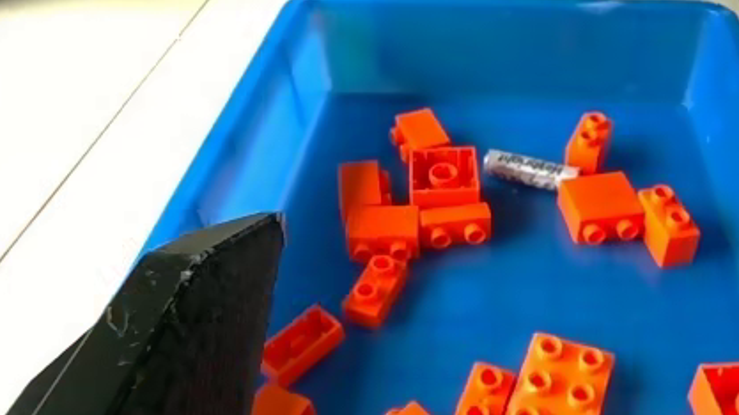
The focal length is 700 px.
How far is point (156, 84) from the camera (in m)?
0.408
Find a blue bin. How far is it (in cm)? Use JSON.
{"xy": [272, 132], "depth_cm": 31.2}
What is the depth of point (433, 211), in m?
0.294
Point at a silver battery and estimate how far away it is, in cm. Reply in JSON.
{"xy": [516, 167], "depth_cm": 32.1}
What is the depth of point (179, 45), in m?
0.446
